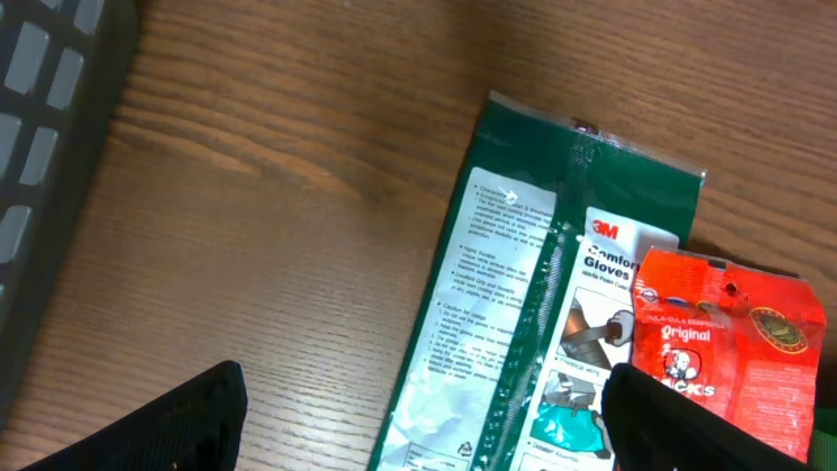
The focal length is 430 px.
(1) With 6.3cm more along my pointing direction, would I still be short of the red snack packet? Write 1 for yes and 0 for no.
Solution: 1
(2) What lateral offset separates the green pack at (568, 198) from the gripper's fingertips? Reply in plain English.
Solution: 9cm to the right, roughly.
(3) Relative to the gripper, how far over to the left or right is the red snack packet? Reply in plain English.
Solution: My estimate is 17cm to the right.
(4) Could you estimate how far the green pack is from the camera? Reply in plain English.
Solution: Estimated at 25cm.
